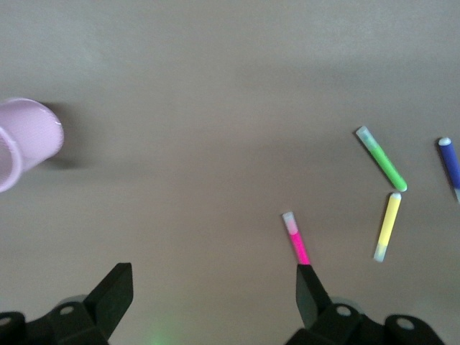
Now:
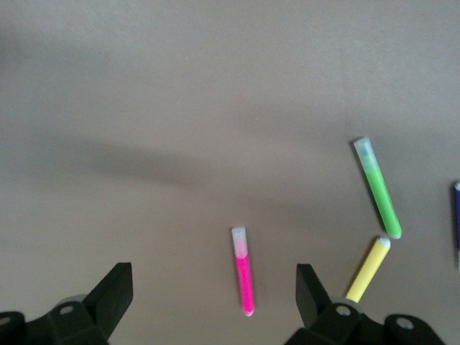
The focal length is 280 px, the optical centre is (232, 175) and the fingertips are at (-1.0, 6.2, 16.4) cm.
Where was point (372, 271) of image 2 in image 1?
[392, 219]
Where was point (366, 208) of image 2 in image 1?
[376, 175]
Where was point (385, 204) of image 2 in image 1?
[390, 170]
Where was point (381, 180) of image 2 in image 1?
[382, 153]
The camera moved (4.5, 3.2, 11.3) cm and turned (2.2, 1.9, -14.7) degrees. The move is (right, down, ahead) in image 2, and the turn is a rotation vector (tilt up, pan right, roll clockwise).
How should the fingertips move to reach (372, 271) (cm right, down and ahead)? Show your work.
Same point in image 1: (392, 219)
Lens distortion: small
With the camera's turn undone = (392, 219) rotated by (-2.2, -1.9, 14.7) degrees = (364, 267)
Disparity in x = 364 − 372 = -8 px, too small to triangulate
Depth ≈ 34.2 cm
Right of the camera ≈ 17.4 cm
Down from the camera ≈ 11.9 cm
Offset = (right, down, depth) − fingertips = (17.4, 11.9, 34.2) − (-1.0, 6.2, 16.4) = (18.4, 5.7, 17.8) cm
Would the fingertips close on that exact spot? no
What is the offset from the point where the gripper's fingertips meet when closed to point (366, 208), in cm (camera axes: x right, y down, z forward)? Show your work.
Same point in image 1: (376, 175)
Lens distortion: small
With the camera's turn undone = (376, 175) rotated by (-2.2, -1.9, 14.7) degrees = (359, 220)
Disparity in y = 220 − 208 = 12 px
Pixels from centre = 220 − 175 = 45 px
Depth = (focal length × move down − pixels from centre × move ahead) / disparity = (280 × 3.2 − 45 × 11.3) / 12 = (896 − 508.5) / 12 = 387.5 / 12 = 32.3 cm
Right of the camera ≈ 15.6 cm
Down from the camera ≈ 3.8 cm
Offset = (right, down, depth) − fingertips = (15.6, 3.8, 32.3) − (-1.0, 6.2, 16.4) = (16.6, -2.4, 15.9) cm
Would the fingertips close on that exact spot? no
